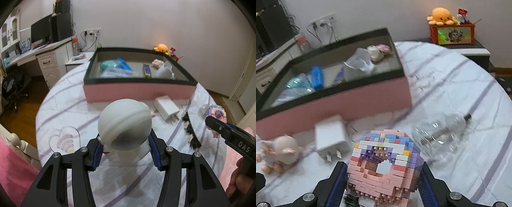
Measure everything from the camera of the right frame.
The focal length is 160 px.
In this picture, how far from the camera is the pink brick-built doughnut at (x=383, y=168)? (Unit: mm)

It's roughly 157 millimeters from the lens.

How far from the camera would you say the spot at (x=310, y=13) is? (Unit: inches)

Approximately 46.8 inches.

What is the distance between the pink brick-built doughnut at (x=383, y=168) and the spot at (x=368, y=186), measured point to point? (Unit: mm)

Somewhere around 68 millimeters.

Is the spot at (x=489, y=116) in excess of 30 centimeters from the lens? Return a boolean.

false

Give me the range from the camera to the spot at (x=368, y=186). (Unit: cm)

9.1 centimeters from the camera.

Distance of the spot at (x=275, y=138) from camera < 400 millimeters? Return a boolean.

true

